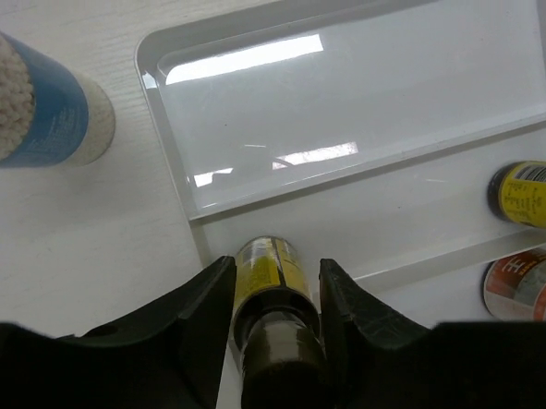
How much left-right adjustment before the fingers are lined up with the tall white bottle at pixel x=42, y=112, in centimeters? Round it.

10 centimeters to the left

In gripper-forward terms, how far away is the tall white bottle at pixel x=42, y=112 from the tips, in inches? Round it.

2 inches

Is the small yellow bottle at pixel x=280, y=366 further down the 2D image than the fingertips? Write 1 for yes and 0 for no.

1

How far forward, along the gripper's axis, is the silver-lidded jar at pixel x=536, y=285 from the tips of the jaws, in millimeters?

31 millimeters

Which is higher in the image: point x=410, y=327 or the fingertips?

The fingertips

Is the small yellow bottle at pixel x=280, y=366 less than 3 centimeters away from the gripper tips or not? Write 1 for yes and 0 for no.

0

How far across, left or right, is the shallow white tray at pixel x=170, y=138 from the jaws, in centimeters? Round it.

7 centimeters to the left

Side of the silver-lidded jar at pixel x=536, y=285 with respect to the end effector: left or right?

Right

